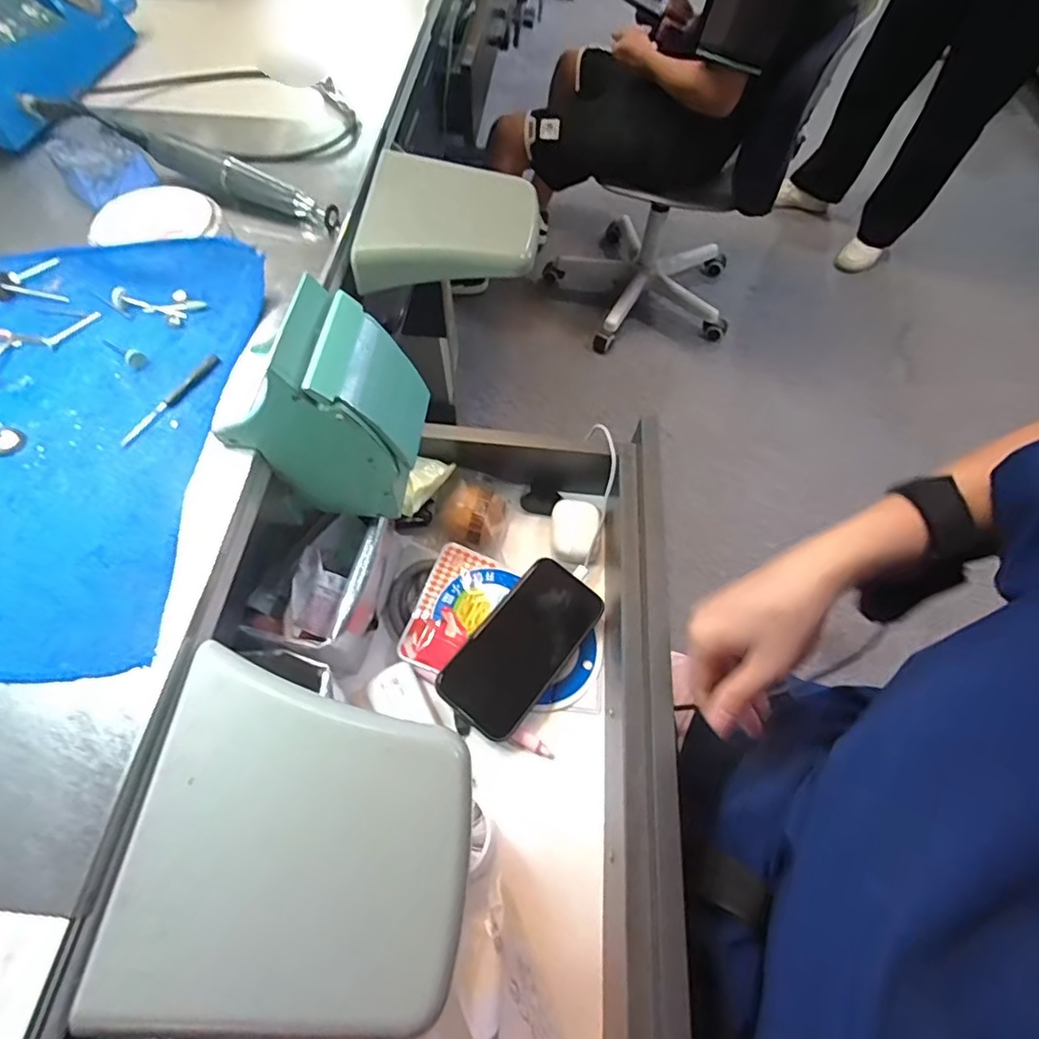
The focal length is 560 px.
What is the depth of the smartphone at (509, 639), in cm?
45.4
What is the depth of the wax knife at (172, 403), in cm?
35.3
